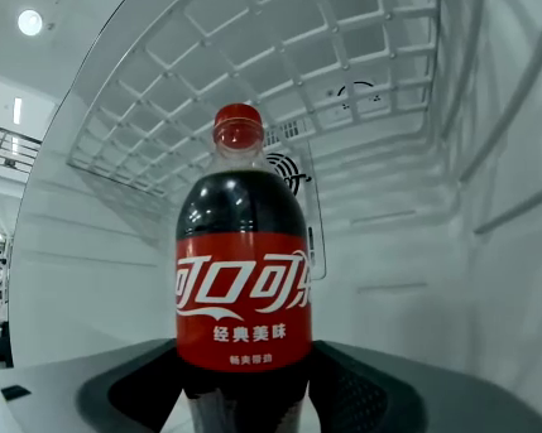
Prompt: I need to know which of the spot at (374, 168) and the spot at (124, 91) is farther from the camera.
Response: the spot at (374, 168)

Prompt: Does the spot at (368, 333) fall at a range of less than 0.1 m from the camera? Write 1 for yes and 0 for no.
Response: 0

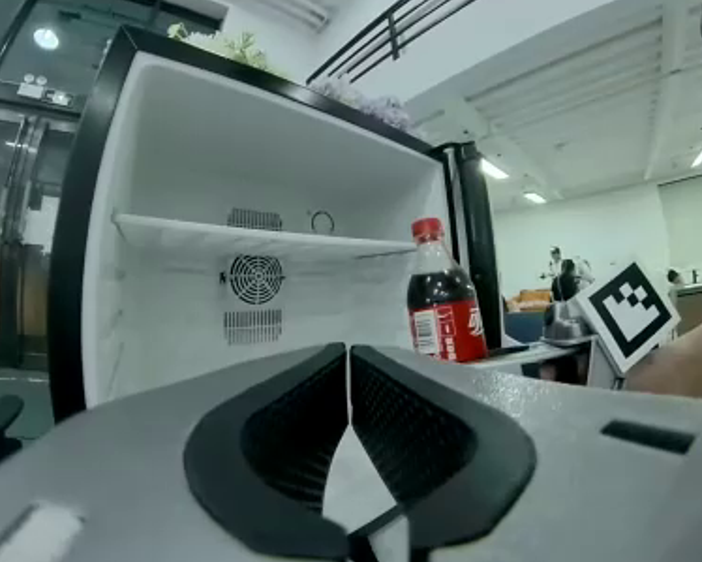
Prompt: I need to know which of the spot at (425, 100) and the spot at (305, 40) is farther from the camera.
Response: the spot at (305, 40)

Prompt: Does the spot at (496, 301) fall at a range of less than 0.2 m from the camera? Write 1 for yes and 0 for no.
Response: 0

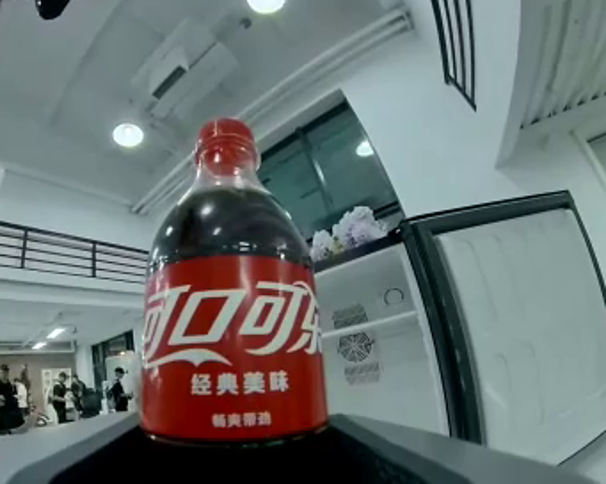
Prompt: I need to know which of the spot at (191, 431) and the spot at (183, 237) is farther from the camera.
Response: the spot at (183, 237)

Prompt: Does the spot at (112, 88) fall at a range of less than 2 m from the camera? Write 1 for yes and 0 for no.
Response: 0

